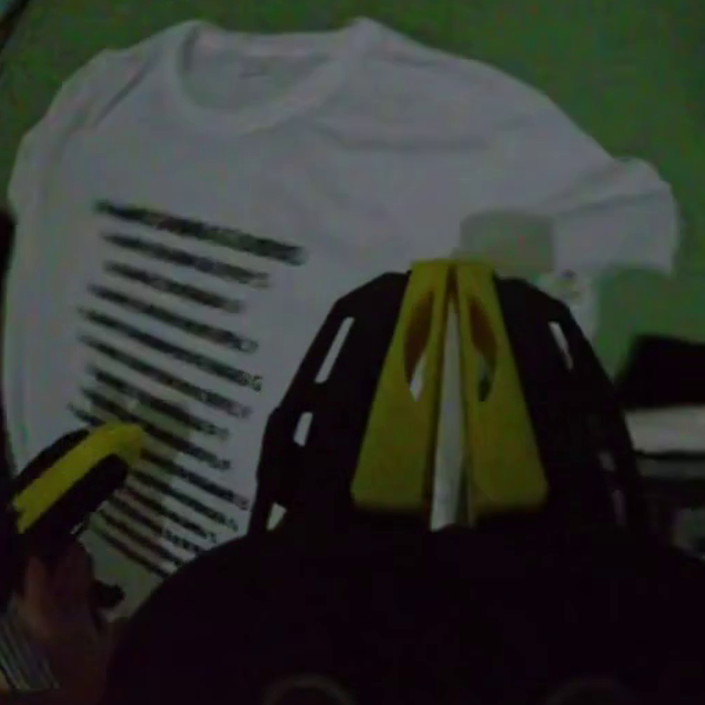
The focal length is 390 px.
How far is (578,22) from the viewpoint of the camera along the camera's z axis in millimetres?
218

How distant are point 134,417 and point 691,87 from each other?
60.0 cm

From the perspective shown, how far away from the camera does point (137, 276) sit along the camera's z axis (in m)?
0.337

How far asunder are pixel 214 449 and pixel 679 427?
34.5cm

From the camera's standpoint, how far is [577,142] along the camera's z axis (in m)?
0.223

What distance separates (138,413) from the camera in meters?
0.357

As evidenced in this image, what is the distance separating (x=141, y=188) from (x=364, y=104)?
0.222 meters

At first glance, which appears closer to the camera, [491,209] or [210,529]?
[491,209]

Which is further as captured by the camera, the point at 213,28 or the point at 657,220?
the point at 213,28

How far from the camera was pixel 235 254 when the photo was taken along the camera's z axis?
12.03 inches

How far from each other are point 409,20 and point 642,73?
21.6cm

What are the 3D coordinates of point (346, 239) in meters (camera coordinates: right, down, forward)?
(-0.006, -0.082, 0.279)

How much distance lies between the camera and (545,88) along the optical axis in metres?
0.231

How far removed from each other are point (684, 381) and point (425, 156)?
0.267 meters

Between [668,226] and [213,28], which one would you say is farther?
[213,28]

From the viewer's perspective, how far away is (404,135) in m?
0.257

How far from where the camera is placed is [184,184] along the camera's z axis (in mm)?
313

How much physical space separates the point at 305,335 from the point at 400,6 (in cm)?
30.3

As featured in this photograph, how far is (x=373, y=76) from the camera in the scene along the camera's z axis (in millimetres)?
258

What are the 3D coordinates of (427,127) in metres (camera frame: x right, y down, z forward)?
(0.049, -0.165, 0.252)

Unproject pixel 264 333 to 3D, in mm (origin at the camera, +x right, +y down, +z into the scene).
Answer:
(-69, -14, 305)
